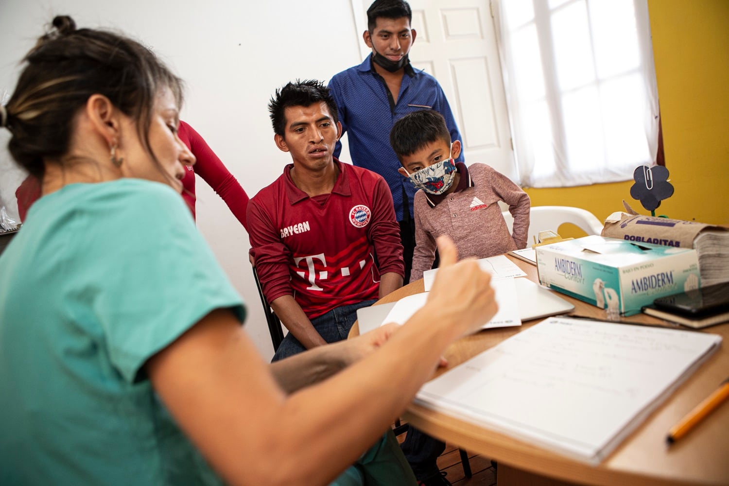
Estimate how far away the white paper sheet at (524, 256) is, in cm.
120.4
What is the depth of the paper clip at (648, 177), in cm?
100.1
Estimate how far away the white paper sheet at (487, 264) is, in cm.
111.8
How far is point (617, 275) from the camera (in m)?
0.69
